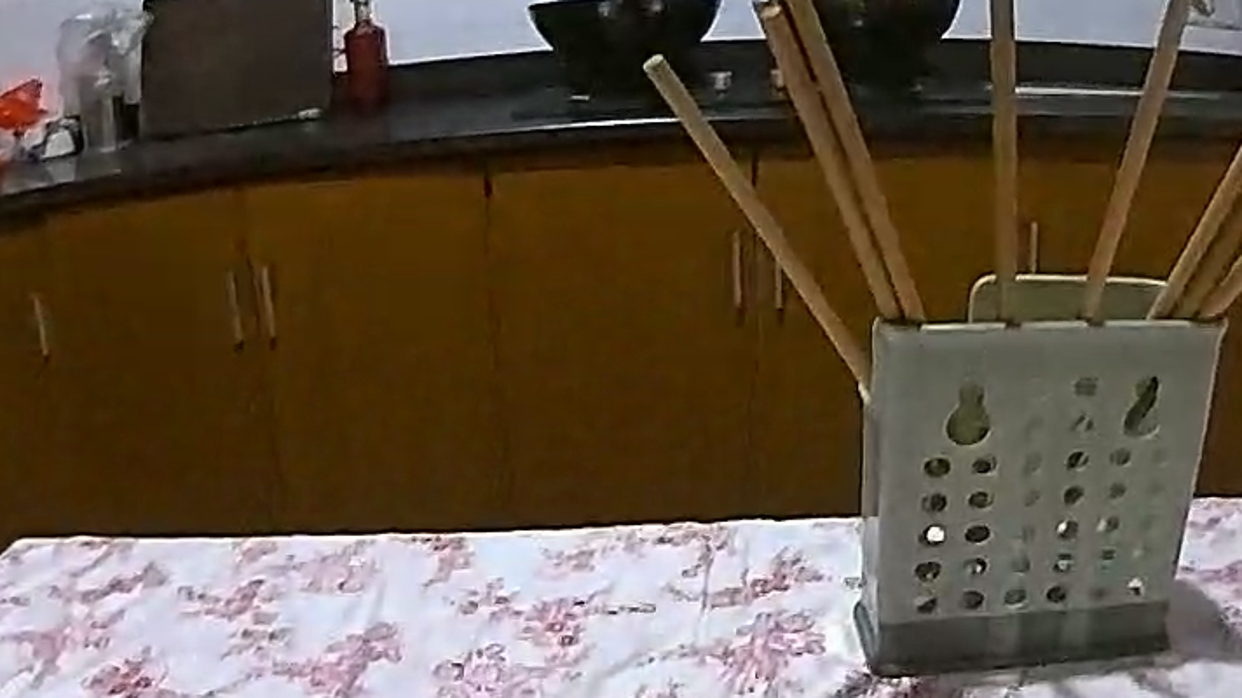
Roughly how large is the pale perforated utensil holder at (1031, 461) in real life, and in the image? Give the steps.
True span ~ 15.7 cm
Edge pixels: (1032, 664), (1047, 278)
Span in the image = sqrt((1047 - 1032)**2 + (664 - 278)**2) = 386 px
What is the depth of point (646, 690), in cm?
41.5
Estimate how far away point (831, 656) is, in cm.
43.6
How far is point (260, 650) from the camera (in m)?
0.439
